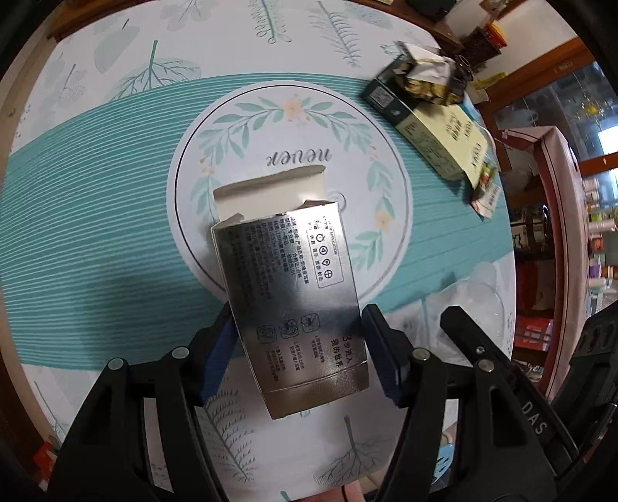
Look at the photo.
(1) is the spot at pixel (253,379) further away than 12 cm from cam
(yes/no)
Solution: Yes.
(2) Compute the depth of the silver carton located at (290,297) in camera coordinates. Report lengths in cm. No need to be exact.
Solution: Roughly 10 cm.
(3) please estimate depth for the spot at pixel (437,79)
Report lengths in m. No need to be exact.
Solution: 0.15 m.
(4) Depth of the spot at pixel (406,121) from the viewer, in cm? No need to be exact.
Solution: That's 19 cm.
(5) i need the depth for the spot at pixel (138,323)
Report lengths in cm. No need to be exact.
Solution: Close to 13 cm.
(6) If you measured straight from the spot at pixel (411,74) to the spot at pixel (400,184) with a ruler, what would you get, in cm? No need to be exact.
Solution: The distance is about 10 cm.
